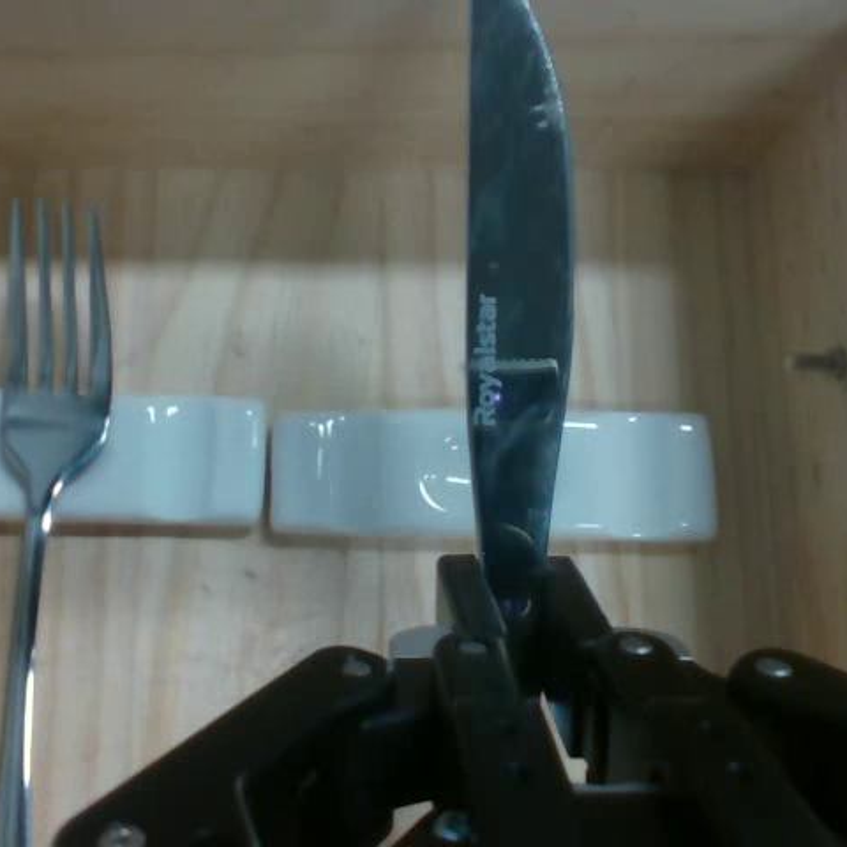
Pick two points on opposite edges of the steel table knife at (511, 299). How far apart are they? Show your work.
Real span: about 1.6 cm
Edge pixels: (468, 299), (572, 299)
Span in the image = 572 - 468 = 104 px
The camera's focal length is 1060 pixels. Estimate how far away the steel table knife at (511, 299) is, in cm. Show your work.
Distance from the camera = focal length * real span / span in the image = 1060 * 1.6 / 104 = 16.3 cm
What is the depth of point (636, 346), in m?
0.285
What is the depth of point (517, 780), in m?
0.101
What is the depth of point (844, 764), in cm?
12.1
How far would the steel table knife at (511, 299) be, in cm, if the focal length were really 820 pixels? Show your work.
Distance from the camera = focal length * real span / span in the image = 820 * 1.6 / 104 = 12.6 cm
